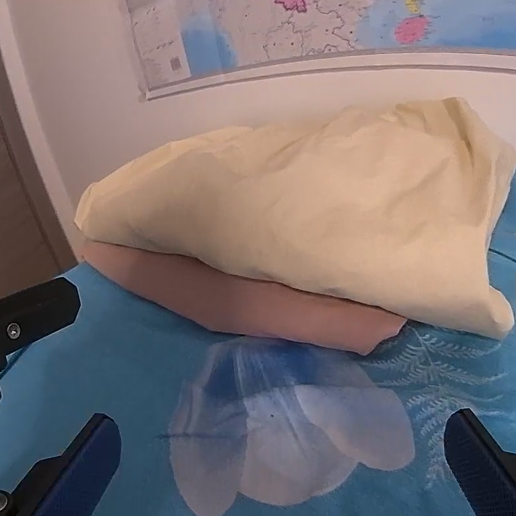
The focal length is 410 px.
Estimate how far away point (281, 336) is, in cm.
24.9
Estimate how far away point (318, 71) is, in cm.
38.0
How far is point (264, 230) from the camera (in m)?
0.237
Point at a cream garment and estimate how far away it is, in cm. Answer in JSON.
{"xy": [369, 206], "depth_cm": 22.1}
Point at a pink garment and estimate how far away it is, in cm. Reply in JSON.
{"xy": [222, 302], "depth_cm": 26.9}
